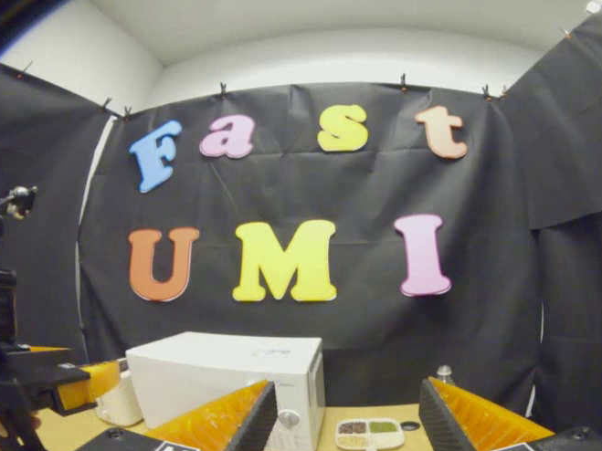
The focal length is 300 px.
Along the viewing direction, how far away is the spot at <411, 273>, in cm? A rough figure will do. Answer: Approximately 83 centimetres.
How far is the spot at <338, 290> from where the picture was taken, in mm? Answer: Approximately 874 millimetres.
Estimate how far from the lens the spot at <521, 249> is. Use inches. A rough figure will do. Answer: Approximately 31 inches.
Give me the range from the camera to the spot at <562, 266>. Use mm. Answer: Approximately 627 millimetres.
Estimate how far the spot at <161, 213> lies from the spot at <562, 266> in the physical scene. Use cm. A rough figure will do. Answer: Approximately 142 centimetres.
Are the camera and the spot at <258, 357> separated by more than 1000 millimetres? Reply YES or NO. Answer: NO.
